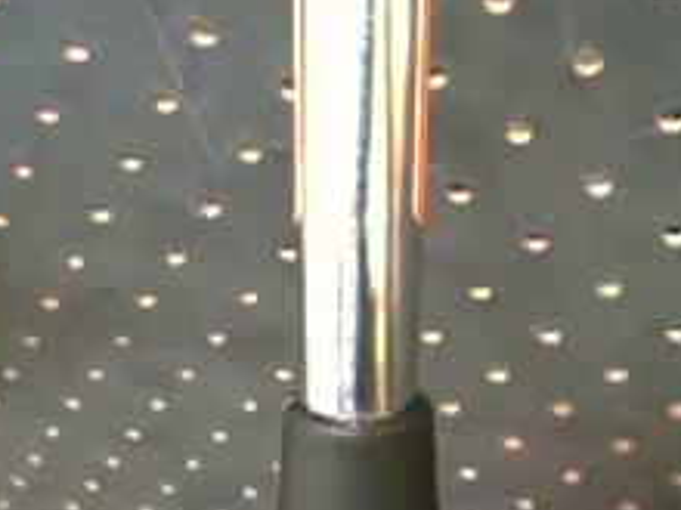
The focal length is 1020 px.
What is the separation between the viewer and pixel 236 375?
25.5cm

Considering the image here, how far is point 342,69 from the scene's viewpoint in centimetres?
7.3

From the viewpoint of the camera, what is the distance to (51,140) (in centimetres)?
21.4

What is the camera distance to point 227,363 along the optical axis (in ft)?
0.83

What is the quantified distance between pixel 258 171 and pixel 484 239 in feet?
0.16

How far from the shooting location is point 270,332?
0.790 ft

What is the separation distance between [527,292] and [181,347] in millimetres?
90

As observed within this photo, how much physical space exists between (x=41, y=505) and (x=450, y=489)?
0.14 meters

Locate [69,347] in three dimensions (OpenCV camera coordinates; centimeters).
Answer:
(-7.0, 2.4, 26.2)

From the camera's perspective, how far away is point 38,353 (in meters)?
0.27

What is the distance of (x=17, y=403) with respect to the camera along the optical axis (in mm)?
286

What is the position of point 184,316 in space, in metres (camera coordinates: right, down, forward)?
(-0.038, 0.015, 0.244)

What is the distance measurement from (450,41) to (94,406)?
6.12 inches

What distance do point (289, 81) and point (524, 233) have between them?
55mm

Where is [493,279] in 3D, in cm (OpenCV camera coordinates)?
(3.2, 0.5, 21.2)

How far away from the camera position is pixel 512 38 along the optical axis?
0.17 m

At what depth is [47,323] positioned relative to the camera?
257 mm
